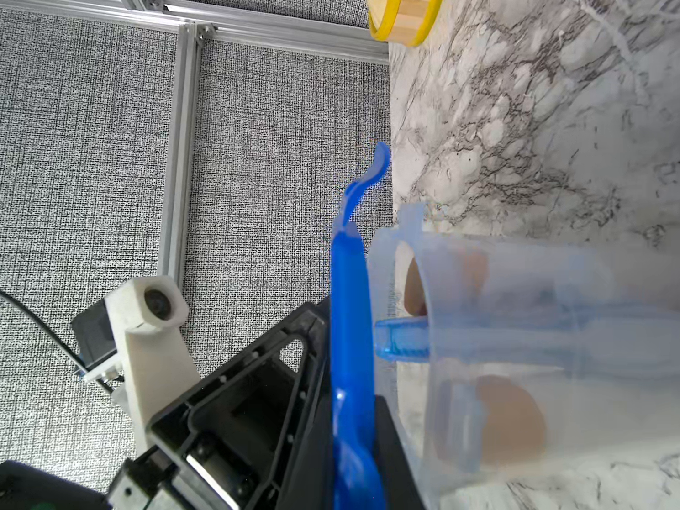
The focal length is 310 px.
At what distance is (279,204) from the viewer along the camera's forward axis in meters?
0.602

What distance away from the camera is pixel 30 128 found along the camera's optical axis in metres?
0.542

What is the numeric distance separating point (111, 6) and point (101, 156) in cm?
26.0

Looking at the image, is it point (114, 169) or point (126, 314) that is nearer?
point (126, 314)

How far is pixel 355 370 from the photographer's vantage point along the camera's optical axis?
0.079 meters

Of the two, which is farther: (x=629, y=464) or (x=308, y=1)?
(x=308, y=1)

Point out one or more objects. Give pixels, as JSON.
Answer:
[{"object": "orange-capped white bottle", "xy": [509, 428]}, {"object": "blue toothbrush", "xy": [400, 340]}]

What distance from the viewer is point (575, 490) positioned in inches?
7.37

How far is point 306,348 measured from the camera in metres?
0.131

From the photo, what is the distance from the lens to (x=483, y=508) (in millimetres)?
283

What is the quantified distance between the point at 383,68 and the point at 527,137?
53.8cm

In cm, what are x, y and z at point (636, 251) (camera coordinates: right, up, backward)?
(15.3, 0.2, -15.1)

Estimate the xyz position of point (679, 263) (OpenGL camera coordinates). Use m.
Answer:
(0.155, -0.004, -0.133)

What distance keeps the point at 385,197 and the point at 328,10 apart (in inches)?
14.35

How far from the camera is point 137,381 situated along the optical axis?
0.153 meters

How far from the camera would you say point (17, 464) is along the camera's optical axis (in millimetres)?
167

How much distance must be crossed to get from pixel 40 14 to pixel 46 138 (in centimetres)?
22.0

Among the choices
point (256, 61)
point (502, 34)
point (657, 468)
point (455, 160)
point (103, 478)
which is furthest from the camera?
point (256, 61)
